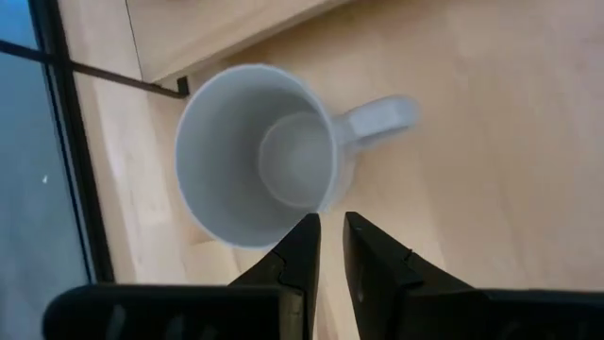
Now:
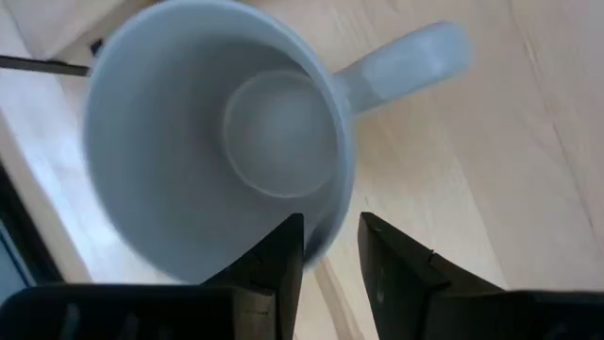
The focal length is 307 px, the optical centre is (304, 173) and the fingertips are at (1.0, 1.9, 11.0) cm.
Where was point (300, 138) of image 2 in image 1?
[313, 164]
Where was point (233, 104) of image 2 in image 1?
[268, 136]
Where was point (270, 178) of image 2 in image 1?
[285, 189]
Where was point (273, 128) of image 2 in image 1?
[294, 154]
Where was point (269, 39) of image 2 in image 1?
[297, 92]
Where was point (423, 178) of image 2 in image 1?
[399, 202]
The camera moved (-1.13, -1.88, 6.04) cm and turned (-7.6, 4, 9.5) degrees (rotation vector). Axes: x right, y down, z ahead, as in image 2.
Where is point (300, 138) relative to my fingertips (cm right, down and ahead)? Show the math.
In image 1: (313, 164)
Lens distortion: small
Without the rotation = (313, 164) rotated by (7.6, -4, -9.5) degrees = (287, 123)
Parallax in y = 123 - 138 = -15 px
Pixels from centre = 123 - 173 = -50 px
Depth = (focal length * move down - pixels from centre * move ahead) / parallax = (307 * (-1.88) - (-50) * 6.04) / (-15) = (-577.16 - (-302)) / (-15) = -275.16 / (-15) = 18.3 cm
Right of the camera = (x - centre x) * depth / focal length = (300 - 304) * 18.3 / 307 = -0.2 cm
Down from the camera = (y - centre y) * depth / focal length = (138 - 173) * 18.3 / 307 = -2.1 cm
From the fingertips = (right, down, depth) - fingertips = (-0.2, -2.1, 18.3) - (1.0, 1.9, 11.0) = (-1.2, -4.0, 7.3) cm
Would the fingertips close on that exact spot? no
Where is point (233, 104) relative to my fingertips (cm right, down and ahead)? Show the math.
In image 1: (268, 136)
Lens distortion: small
Without the rotation = (268, 136) rotated by (7.6, -4, -9.5) degrees = (236, 102)
Parallax in x = 236 - 233 = 3 px, too small to triangulate
Depth by eye ~ 18.1 cm
Right of the camera = (x - centre x) * depth / focal length = (233 - 304) * 18.1 / 307 = -4.2 cm
Down from the camera = (y - centre y) * depth / focal length = (104 - 173) * 18.1 / 307 = -4.1 cm
From the fingertips = (right, down, depth) - fingertips = (-4.2, -4.1, 18.1) - (1.0, 1.9, 11.0) = (-5.2, -6.0, 7.1) cm
Would the fingertips close on that exact spot? no
